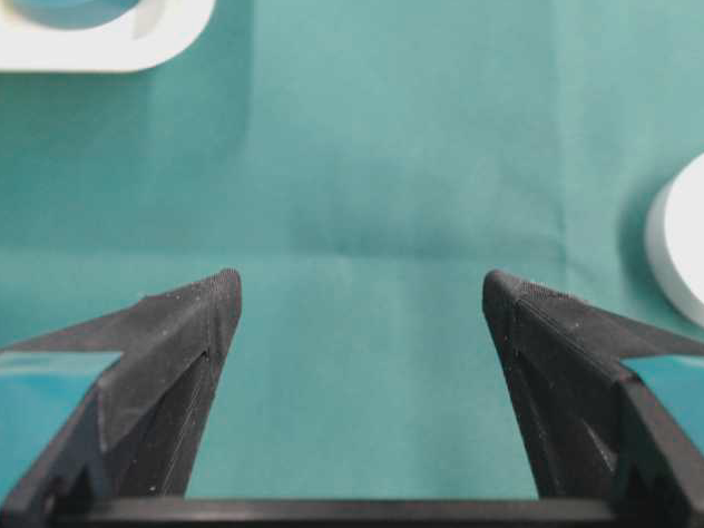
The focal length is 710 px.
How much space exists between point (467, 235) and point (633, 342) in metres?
0.183

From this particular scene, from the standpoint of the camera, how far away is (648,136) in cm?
30.5

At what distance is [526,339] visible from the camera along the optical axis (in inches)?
5.26

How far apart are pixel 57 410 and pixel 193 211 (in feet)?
0.666

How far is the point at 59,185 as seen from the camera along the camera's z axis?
28.8 centimetres

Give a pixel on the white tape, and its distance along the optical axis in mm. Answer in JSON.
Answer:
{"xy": [684, 253], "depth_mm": 274}

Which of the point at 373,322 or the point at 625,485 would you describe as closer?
the point at 625,485

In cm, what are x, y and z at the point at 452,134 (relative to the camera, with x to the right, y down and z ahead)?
(4.3, -5.5, 30.2)

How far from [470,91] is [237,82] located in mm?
100

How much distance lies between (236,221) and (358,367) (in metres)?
0.077

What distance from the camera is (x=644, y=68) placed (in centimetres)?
31.4

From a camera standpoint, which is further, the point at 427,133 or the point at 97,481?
the point at 427,133

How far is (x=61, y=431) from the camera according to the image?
0.090m

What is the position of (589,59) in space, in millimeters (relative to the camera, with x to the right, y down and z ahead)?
(105, -90, 314)

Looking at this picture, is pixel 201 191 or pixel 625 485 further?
pixel 201 191

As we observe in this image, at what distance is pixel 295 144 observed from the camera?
29.7cm

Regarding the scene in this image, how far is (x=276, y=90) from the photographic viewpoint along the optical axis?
303mm

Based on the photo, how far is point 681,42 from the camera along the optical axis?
318 millimetres
